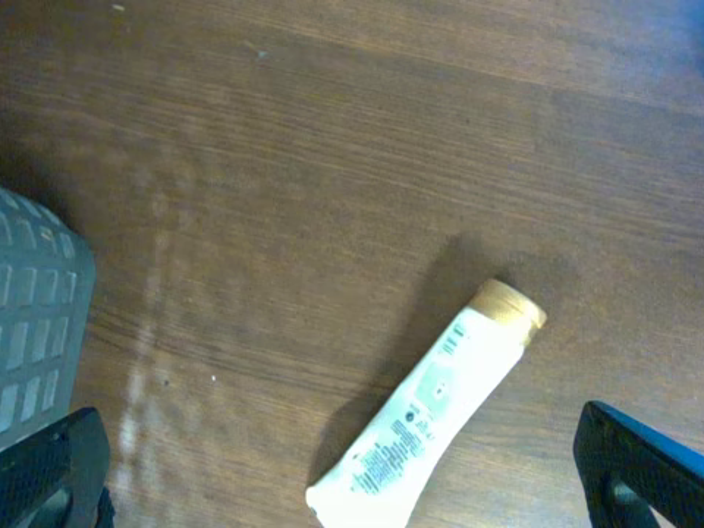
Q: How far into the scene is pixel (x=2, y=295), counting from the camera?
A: 24.8 centimeters
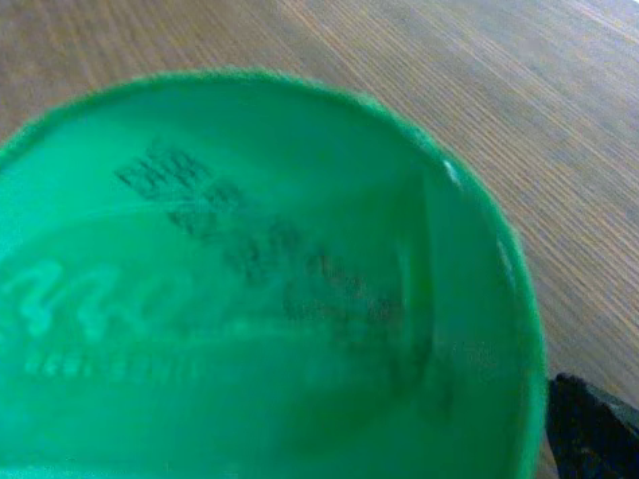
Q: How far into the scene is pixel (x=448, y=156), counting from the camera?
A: 16.2 centimeters
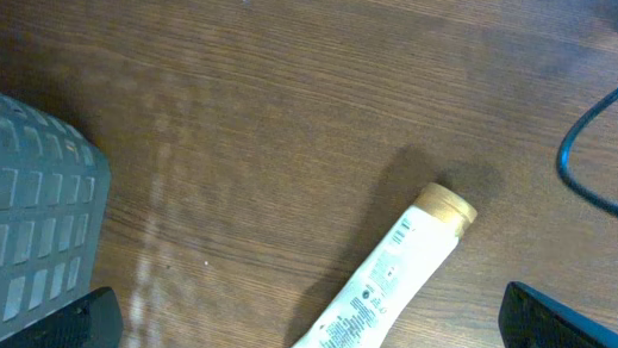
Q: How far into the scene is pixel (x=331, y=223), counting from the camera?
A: 35.6 centimeters
